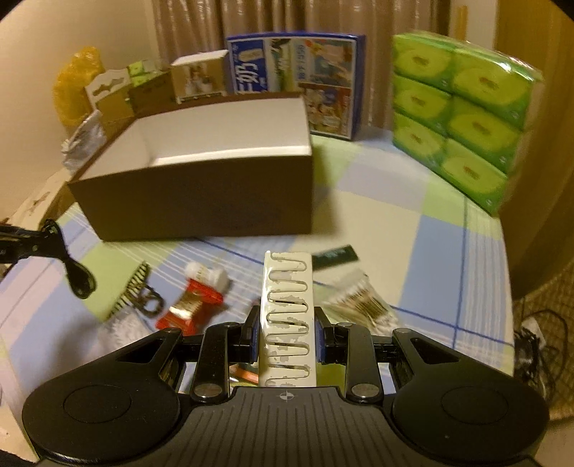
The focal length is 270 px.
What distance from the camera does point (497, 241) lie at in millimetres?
319

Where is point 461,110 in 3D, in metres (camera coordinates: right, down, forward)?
(0.272, -0.216, 0.314)

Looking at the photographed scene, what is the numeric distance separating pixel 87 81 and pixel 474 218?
1.765 meters

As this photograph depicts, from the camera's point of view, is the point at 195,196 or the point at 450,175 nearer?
the point at 195,196

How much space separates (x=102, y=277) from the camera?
312mm

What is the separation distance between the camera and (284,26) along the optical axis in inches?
41.17

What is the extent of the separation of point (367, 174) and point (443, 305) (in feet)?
0.852

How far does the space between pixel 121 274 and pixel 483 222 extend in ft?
1.809

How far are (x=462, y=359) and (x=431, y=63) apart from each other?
1.464 ft

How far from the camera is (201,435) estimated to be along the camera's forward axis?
0.041 metres

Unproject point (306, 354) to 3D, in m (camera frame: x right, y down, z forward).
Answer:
(0.008, 0.046, 0.111)

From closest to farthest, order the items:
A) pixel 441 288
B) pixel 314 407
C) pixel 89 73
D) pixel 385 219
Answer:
pixel 314 407
pixel 441 288
pixel 385 219
pixel 89 73

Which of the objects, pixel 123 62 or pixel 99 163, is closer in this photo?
pixel 99 163

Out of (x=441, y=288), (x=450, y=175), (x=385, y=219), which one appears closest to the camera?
(x=441, y=288)

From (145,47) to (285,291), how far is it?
216.9 centimetres

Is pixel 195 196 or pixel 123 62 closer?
pixel 195 196

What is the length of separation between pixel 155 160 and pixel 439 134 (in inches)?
22.25

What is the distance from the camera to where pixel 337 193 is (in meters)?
0.403

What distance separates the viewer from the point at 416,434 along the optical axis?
0.039 m

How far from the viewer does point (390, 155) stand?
481mm

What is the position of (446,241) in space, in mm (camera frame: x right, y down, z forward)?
(220, -9, 326)

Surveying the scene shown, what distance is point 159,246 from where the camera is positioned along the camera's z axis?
1.147ft

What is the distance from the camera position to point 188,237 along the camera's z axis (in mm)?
352
